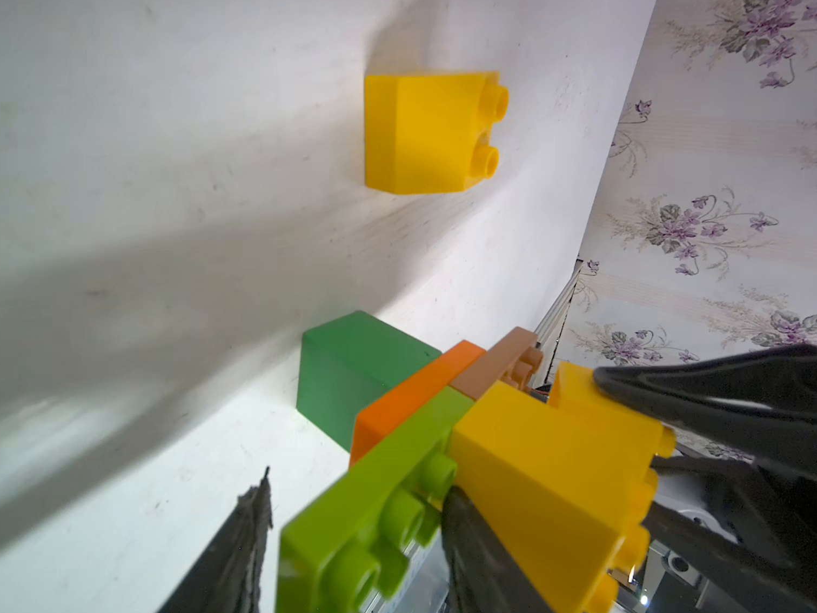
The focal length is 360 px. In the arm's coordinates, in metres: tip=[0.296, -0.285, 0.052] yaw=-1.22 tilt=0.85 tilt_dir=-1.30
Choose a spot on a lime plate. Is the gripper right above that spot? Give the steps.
Lime plate: pixel (367, 520)
Spot straight below the gripper: (255, 415)
Gap right in the image ≈ -0.010 m (measured parallel to the ground, though from here the point appears right of the landing spot)
Gap up in the image ≈ 0.020 m (measured parallel to the ground, though from here the point appears below the landing spot)
Image right, in the arm's axes = (cos(yaw), sin(yaw)) = (cos(-1.22), sin(-1.22)) = (0.344, -0.939)
Image up, in the arm's axes = (-sin(yaw), cos(yaw)) = (0.939, 0.344)
Move = gap right * image right + gap up * image up = -0.010 * (0.344, -0.939) + 0.020 * (0.939, 0.344) = (0.015, 0.016) m
New position = tip + move = (0.296, -0.285) + (0.015, 0.016) = (0.311, -0.269) m
Distance to move = sqrt(0.015^2 + 0.016^2) = 0.022 m
Lined up (within 0.02 m)? 0.022 >= 0.02, so no
